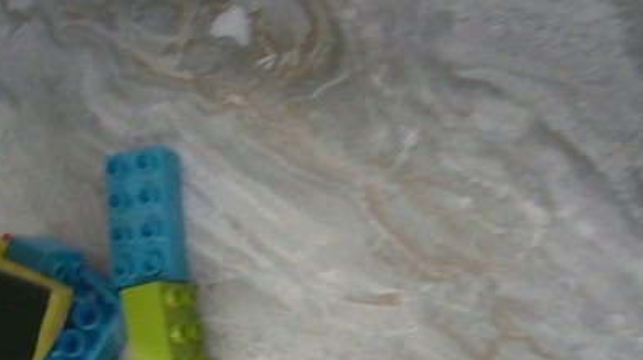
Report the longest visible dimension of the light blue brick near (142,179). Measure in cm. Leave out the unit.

6.2

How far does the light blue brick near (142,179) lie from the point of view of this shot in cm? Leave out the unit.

29.8

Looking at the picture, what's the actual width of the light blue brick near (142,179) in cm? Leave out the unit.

3.5

